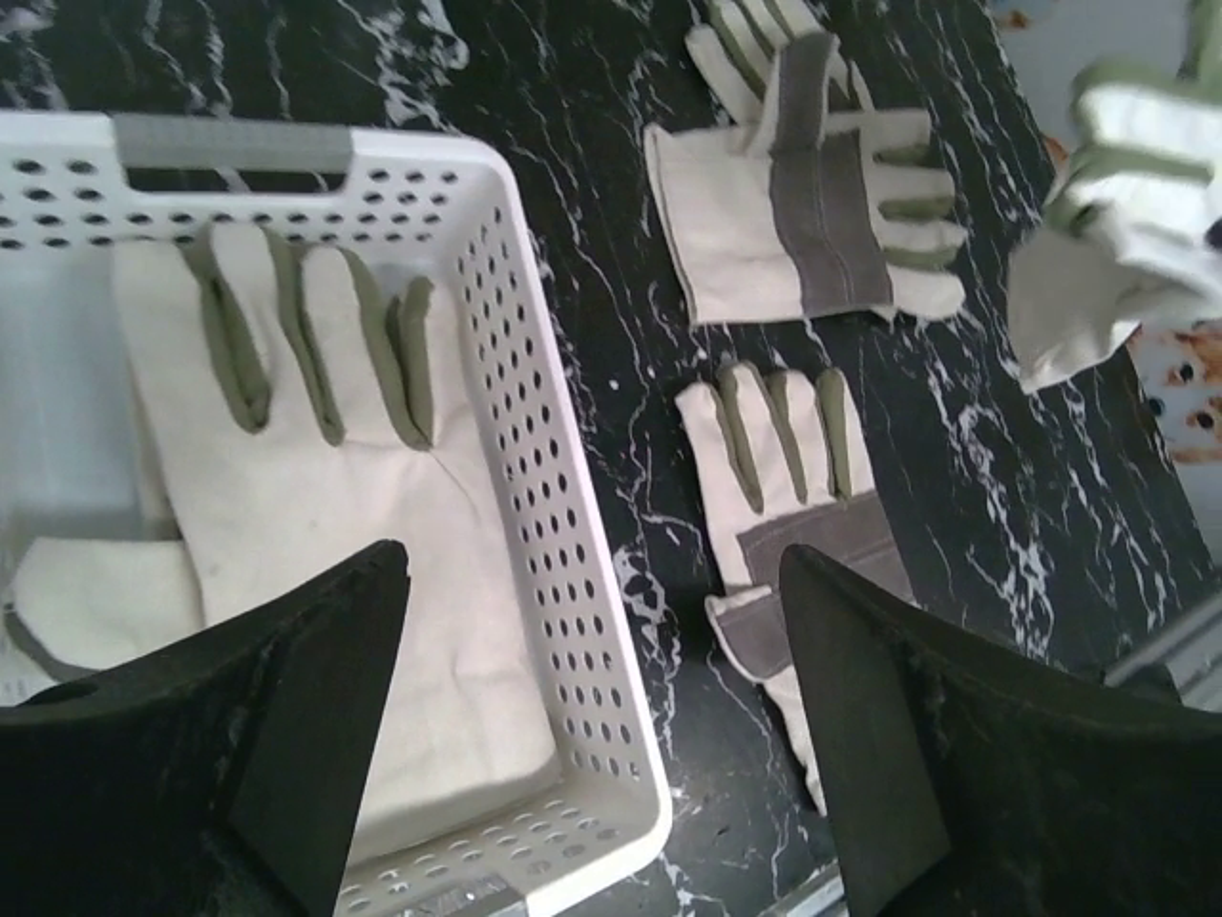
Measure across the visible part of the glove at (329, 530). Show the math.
Physical size: about 12.4 cm
Edges: (193, 565), (491, 490)
Size in pixels = sqrt((491 - 193)^2 + (565 - 490)^2) = 307 px
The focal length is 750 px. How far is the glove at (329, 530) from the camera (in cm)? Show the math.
Depth = focal length * physical size / size in pixels = 750 * 12.4 / 307 = 30.3 cm
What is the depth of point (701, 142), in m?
0.478
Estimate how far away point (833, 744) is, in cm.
11.5
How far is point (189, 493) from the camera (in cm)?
27.7
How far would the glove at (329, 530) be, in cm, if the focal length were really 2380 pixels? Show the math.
Depth = focal length * physical size / size in pixels = 2380 * 12.4 / 307 = 96.1 cm
